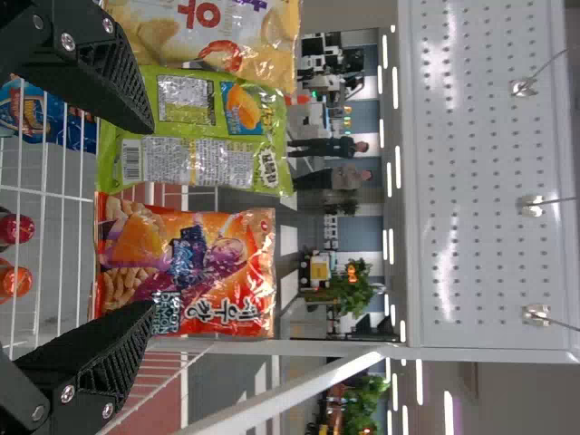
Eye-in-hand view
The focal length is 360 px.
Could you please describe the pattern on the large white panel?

The white panel is covered with a regular grid of small holes.

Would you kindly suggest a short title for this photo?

Snack bags between robot gripper fingers

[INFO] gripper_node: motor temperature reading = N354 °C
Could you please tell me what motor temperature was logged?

The logged motor temperature was N354 °C.

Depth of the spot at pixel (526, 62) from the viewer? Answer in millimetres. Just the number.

406

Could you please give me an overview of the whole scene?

The view is turned on its side and shows colourful snack bags near a white wire rack, with black gripper fingers at the edge. A white perforated panel with metal hooks is also in view. In the background, people are standing in a large indoor space with ceiling lights and some plants.

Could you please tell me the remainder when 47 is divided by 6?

The remainder is 5.

